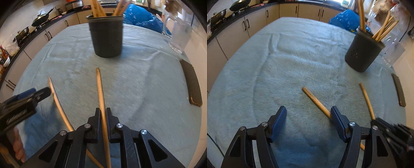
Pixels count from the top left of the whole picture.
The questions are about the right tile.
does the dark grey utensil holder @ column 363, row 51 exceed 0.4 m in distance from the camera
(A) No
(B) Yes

(A) No

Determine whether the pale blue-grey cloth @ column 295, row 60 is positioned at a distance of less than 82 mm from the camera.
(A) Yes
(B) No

(B) No

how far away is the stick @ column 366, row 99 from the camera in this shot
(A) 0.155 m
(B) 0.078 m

(A) 0.155 m

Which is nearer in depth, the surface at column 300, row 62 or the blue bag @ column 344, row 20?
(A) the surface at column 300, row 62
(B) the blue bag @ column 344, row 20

(A) the surface at column 300, row 62

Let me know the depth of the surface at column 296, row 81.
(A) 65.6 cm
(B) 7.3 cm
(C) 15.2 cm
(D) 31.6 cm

(C) 15.2 cm

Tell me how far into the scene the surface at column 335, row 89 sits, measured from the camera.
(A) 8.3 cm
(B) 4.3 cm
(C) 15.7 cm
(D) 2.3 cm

(C) 15.7 cm

